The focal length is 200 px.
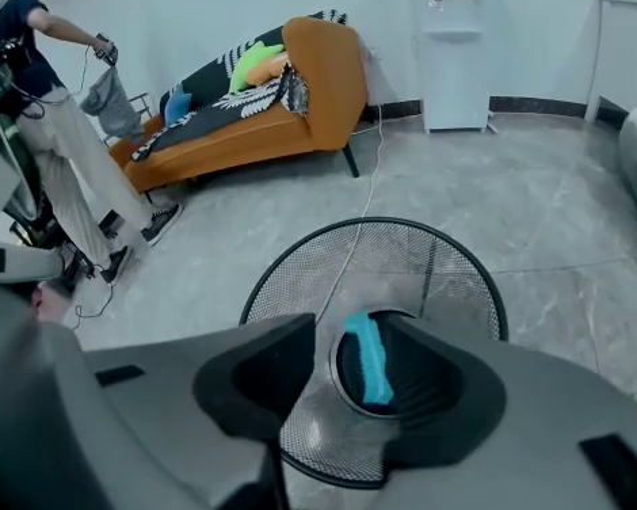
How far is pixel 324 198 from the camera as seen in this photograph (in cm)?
69.4

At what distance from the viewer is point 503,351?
0.169ft

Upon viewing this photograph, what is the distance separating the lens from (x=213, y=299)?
0.60m

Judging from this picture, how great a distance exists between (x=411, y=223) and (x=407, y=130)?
0.91 meters

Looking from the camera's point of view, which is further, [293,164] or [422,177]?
[293,164]

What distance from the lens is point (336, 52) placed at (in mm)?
439

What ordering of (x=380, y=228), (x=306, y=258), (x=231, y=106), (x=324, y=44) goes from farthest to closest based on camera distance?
(x=231, y=106), (x=324, y=44), (x=306, y=258), (x=380, y=228)

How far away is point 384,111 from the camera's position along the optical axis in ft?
3.07

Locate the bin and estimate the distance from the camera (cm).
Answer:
[465, 262], 15.5 cm

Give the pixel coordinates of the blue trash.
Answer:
(367, 364)

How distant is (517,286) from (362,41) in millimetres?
1195

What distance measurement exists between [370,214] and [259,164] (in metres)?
0.80

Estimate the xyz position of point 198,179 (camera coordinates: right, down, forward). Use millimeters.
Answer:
(-850, -488, 1292)

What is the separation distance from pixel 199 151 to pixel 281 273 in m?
0.77

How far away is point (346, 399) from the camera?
33.7cm

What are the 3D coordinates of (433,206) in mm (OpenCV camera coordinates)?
(325, -131, 512)

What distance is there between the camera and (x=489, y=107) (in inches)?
27.06

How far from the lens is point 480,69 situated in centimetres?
42.7

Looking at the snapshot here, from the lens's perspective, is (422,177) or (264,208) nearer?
(422,177)
